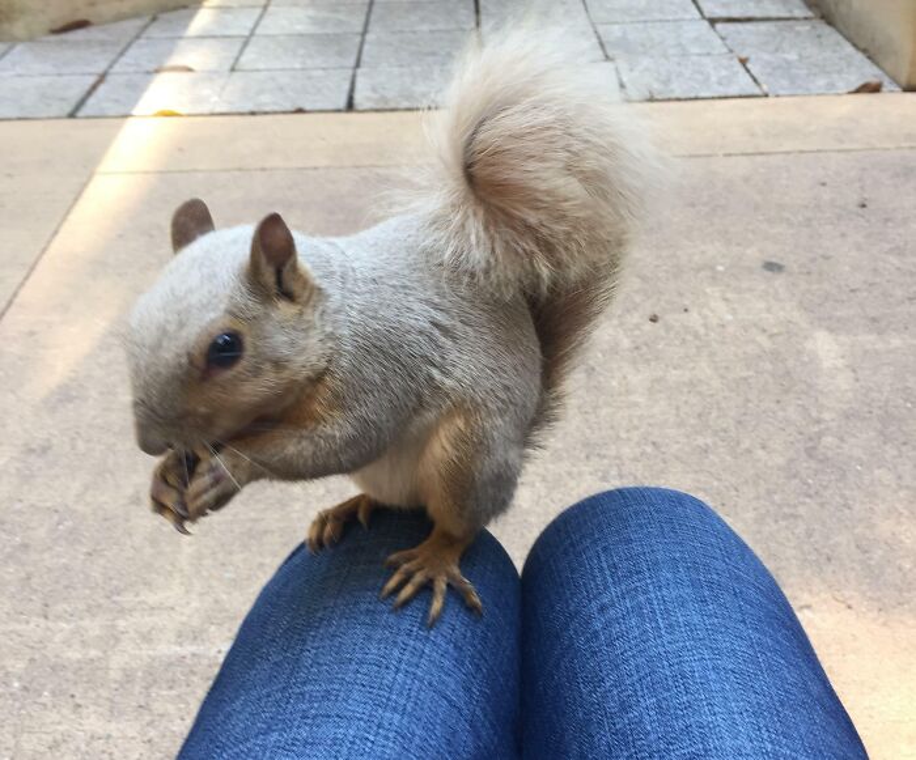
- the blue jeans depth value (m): 0.728
